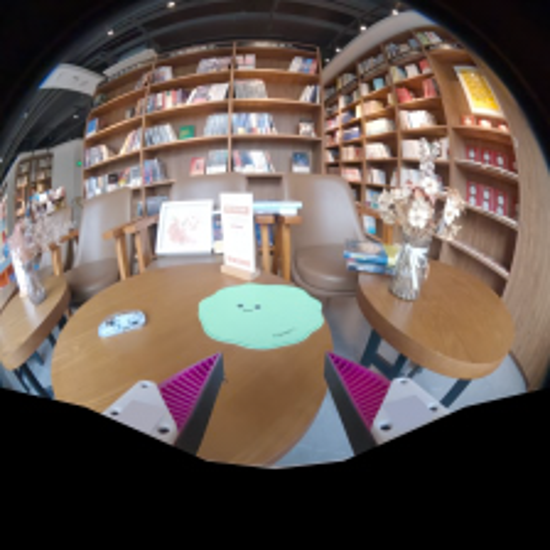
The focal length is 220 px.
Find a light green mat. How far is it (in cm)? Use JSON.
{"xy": [261, 315], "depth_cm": 41.3}
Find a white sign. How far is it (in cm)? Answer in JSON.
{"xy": [187, 229], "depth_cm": 102.1}
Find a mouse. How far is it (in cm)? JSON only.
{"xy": [121, 322], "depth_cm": 33.5}
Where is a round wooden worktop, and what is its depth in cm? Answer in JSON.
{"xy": [173, 349], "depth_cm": 31.5}
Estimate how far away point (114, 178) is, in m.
1.619
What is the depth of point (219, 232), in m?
1.040
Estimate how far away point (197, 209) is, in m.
1.032
